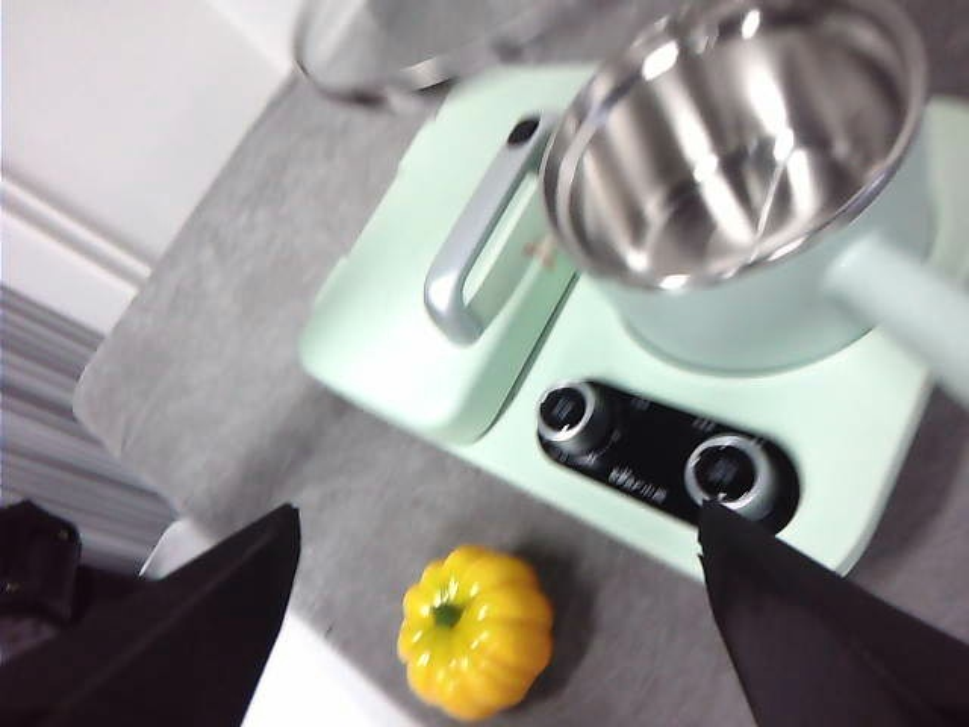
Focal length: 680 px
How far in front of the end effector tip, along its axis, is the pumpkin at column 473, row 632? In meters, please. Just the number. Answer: 0.162
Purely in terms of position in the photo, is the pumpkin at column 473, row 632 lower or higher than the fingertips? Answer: lower
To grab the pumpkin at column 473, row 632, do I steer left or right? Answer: left
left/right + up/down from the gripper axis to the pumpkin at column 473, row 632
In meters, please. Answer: left: 0.012 / down: 0.174
